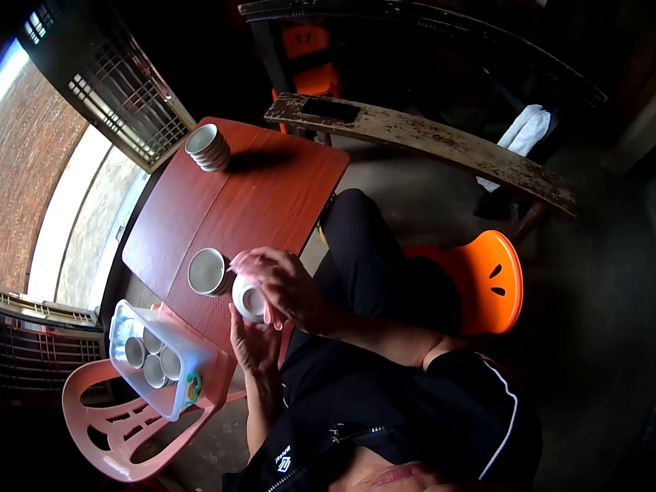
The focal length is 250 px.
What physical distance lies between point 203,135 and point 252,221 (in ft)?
0.90

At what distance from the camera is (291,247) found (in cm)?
58.7

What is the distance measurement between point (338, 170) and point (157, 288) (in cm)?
61.0

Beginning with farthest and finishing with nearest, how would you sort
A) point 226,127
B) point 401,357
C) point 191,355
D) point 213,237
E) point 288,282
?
point 226,127, point 213,237, point 191,355, point 401,357, point 288,282

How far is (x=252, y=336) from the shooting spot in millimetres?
359

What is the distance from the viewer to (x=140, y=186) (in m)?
1.29

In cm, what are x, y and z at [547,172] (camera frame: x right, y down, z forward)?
(71.6, -24.1, 56.4)

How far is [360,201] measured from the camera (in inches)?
21.00

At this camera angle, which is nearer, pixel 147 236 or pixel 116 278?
pixel 147 236

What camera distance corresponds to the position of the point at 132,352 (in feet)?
1.78

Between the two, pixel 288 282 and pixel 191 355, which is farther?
pixel 191 355

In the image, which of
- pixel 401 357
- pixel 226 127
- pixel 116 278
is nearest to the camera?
pixel 401 357

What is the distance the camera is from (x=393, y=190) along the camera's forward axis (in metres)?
1.22

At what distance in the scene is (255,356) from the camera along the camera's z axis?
348 mm

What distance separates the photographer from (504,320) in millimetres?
514

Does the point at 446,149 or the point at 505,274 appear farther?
the point at 446,149

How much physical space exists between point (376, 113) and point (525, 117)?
476mm

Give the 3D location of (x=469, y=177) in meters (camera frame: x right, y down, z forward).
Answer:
(0.713, -0.347, 1.099)

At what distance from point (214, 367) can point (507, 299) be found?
0.82 meters

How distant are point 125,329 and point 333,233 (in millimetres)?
709

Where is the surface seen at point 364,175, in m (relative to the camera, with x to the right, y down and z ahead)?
(0.185, -0.361, 1.247)

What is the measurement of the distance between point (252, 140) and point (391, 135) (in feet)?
1.33

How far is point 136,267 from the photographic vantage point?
632 millimetres
